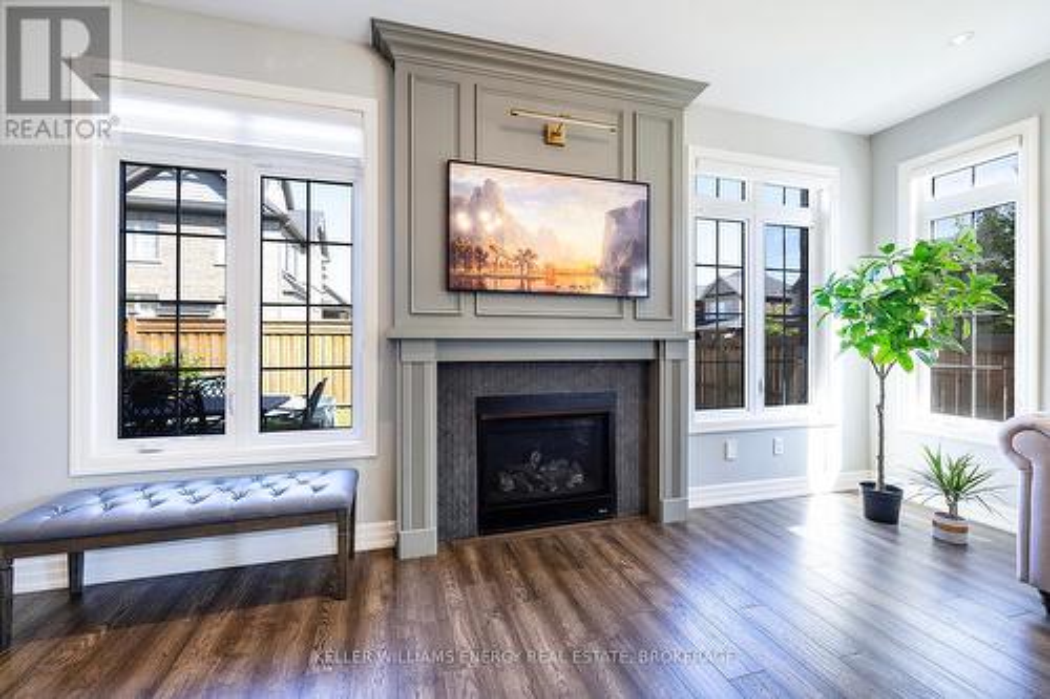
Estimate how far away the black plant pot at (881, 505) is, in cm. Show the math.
Opposite edges: (875, 481), (875, 523)
Actual size ≈ 28.0 cm
Size in the image = 523 − 481 = 42 px
Focal length ≈ 470 px
Distance from the camera = focal length × actual size / size in the image = 470 × 28.0 / 42 = 313.3 cm
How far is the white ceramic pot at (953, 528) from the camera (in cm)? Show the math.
Opposite edges: (932, 528), (969, 528)
Actual size ≈ 22.7 cm
Size in the image = 969 − 932 = 37 px
Distance from the camera = focal length × actual size / size in the image = 470 × 22.7 / 37 = 288.4 cm
